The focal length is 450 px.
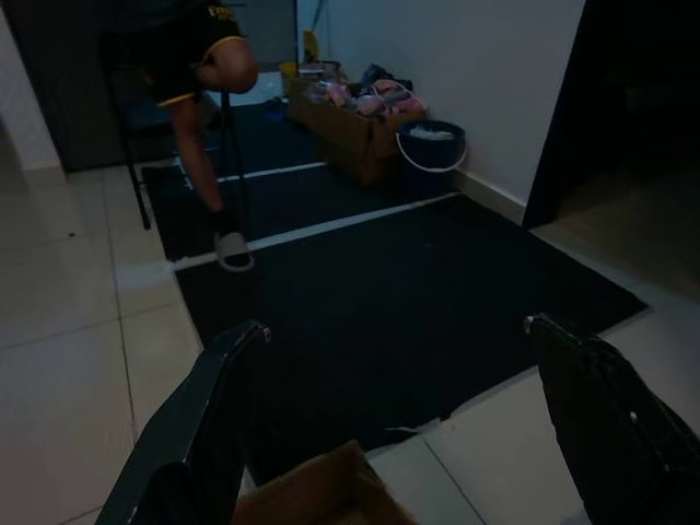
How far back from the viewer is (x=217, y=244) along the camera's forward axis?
4.706 feet

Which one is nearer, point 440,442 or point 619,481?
point 619,481

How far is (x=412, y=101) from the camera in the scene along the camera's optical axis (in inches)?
73.37

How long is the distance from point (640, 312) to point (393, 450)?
86.3 centimetres

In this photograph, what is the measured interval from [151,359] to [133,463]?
1143mm

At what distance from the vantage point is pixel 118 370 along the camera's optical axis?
1.060 m

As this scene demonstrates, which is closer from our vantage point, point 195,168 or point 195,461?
point 195,461

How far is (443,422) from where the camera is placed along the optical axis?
0.978 meters

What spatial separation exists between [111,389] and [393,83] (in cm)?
153.9

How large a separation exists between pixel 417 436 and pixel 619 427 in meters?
0.946

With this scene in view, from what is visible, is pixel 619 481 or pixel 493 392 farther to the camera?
pixel 493 392

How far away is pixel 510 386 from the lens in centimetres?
106.1

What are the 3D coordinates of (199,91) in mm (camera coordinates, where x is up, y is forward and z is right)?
(521, 1342, -464)

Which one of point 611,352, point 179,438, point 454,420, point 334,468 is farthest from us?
point 454,420

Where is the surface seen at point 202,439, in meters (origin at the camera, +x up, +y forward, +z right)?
(-0.028, 0.070, -0.024)

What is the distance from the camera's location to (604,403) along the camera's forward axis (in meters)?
0.077

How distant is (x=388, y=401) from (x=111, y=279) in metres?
0.907

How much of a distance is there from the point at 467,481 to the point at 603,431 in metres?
0.915

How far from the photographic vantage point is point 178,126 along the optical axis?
4.320ft

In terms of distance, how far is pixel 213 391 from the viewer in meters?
0.078

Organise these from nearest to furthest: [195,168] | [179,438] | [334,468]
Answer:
1. [179,438]
2. [334,468]
3. [195,168]

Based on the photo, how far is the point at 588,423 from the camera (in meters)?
0.082

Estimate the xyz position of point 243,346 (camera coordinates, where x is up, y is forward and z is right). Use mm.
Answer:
(-17, 92, -23)
